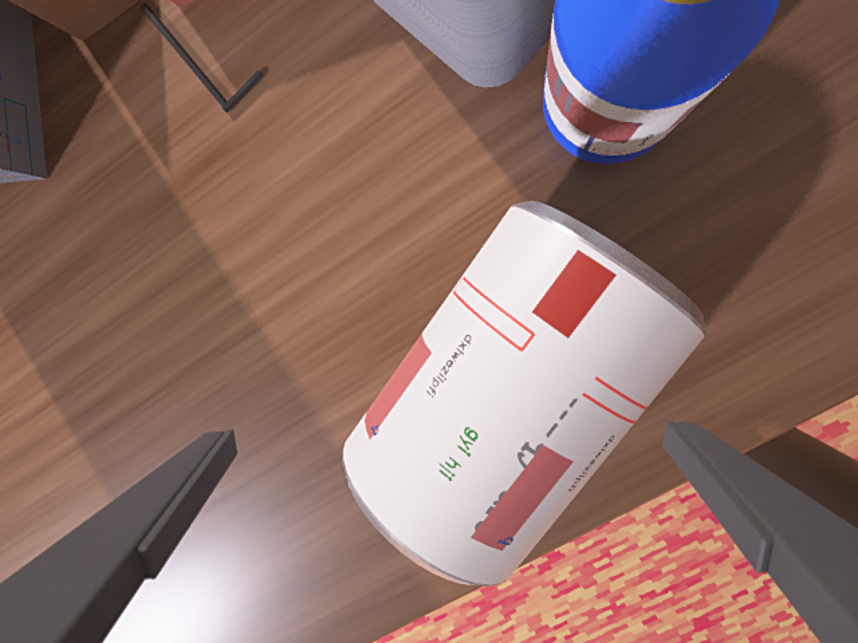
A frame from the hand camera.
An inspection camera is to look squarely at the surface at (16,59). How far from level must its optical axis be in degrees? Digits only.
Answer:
0
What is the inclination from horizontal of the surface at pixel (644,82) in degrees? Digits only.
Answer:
60
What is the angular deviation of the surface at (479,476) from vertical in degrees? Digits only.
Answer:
86
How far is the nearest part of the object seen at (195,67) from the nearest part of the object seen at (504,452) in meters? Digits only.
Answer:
0.127
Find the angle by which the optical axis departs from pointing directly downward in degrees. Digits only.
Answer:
11
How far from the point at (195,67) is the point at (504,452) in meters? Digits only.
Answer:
0.208
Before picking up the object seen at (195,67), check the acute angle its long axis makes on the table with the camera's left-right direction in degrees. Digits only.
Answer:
50
